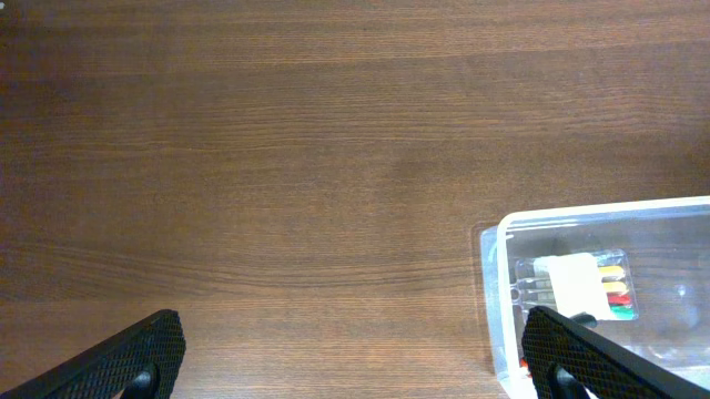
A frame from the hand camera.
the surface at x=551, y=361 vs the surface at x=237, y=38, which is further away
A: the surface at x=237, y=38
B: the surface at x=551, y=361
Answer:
A: the surface at x=237, y=38
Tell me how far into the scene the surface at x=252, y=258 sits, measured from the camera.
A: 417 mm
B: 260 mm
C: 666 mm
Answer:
A: 417 mm
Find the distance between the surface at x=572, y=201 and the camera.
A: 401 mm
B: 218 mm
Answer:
A: 401 mm
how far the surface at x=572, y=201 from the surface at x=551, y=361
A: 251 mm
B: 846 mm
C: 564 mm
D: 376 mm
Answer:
D: 376 mm
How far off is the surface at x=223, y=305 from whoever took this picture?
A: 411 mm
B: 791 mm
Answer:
A: 411 mm
